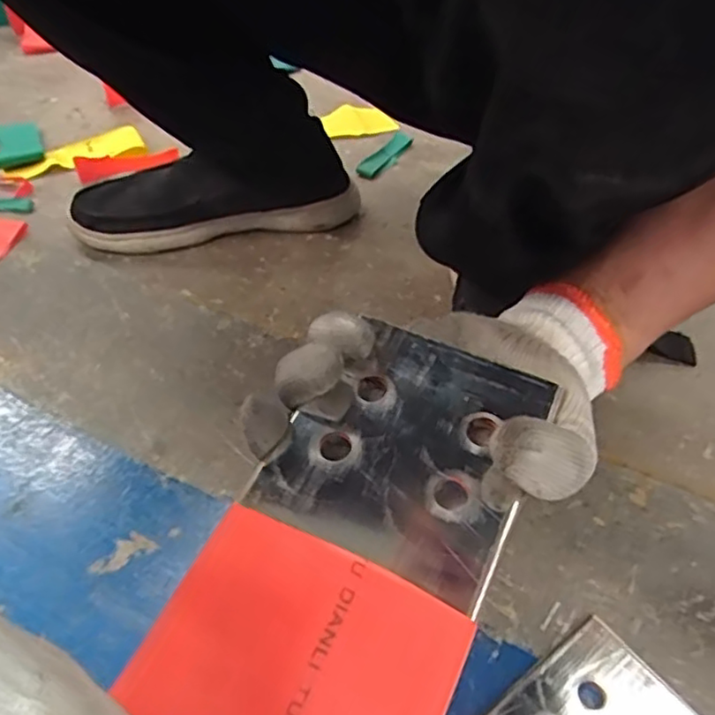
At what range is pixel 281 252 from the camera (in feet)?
1.941

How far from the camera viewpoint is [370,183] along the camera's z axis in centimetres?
69.1

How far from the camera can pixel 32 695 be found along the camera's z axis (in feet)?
0.431

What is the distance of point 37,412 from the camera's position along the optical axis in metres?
0.446

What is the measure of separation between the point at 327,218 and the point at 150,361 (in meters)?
0.226

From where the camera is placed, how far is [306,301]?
0.531m

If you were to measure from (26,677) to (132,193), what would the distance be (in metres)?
0.519

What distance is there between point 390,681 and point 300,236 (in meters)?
0.463

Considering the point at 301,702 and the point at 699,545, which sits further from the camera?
the point at 699,545

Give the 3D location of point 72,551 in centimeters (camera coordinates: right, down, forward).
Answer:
(-16.2, 11.0, 36.8)

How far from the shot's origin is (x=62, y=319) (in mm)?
515

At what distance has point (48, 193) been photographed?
66.1 centimetres

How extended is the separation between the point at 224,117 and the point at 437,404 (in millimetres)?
358

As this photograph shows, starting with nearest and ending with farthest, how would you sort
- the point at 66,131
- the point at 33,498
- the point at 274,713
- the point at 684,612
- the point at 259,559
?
the point at 274,713 → the point at 259,559 → the point at 684,612 → the point at 33,498 → the point at 66,131

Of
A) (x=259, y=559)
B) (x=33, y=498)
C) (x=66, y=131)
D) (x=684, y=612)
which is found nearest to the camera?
(x=259, y=559)

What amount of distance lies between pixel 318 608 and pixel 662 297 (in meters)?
0.220

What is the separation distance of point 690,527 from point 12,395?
456 millimetres

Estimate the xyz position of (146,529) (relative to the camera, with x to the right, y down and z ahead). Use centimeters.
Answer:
(-12.4, 10.1, 38.0)

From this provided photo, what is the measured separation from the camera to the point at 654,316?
31.3 centimetres

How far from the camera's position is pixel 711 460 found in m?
0.428

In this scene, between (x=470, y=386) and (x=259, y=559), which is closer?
(x=259, y=559)

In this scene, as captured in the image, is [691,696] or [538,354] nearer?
[538,354]

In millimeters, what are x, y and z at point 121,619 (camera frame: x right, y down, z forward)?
(-124, 138, 339)
